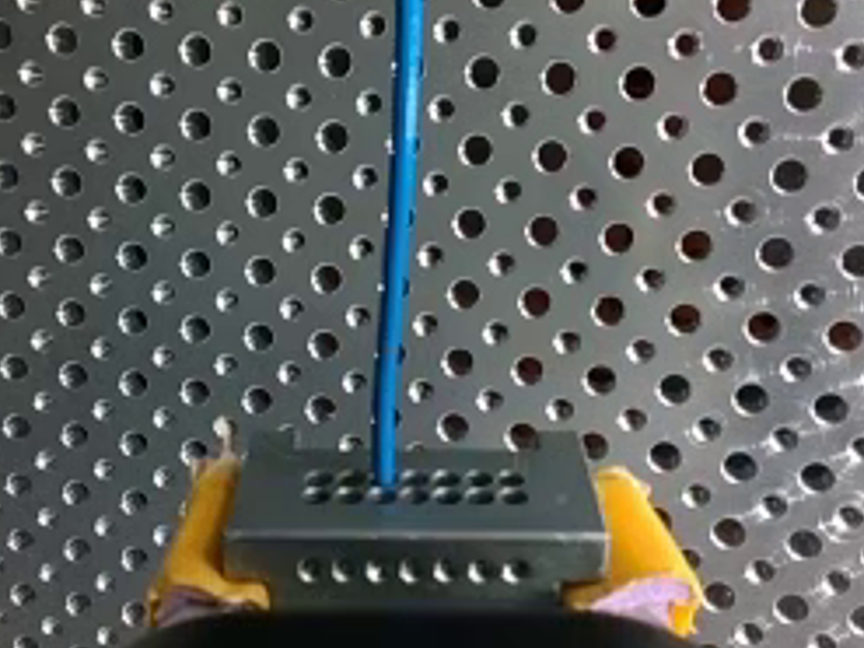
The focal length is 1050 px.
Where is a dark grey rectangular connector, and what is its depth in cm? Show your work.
Pixel: (484, 534)
Endpoints: (229, 521), (603, 521)
Span in the image = 603 − 229 = 374 px
True span ≈ 4.0 cm
Distance = focal length × true span ÷ span in the image = 1050 × 4.0 ÷ 374 = 11.2 cm
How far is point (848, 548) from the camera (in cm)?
29.3
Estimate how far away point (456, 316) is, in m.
0.30
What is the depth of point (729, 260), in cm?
27.8
